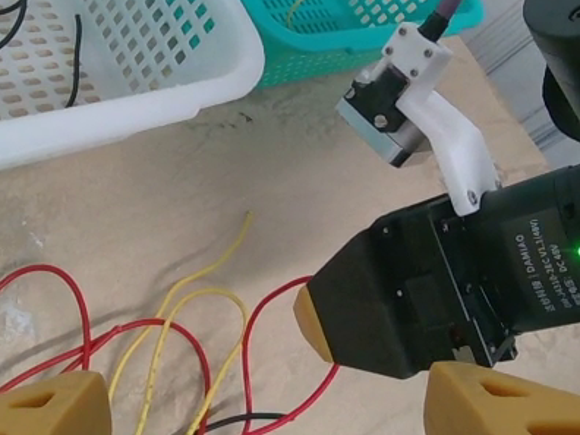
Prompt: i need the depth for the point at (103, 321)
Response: 30.3cm.

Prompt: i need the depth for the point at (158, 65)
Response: 33.6cm.

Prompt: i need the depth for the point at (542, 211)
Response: 20.3cm.

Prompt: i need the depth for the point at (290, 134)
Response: 44.3cm.

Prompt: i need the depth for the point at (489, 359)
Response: 20.6cm.

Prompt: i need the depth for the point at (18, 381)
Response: 26.5cm.

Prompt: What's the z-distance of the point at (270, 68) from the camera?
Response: 36.1cm.

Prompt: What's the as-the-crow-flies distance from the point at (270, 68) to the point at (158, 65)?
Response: 7.1cm.

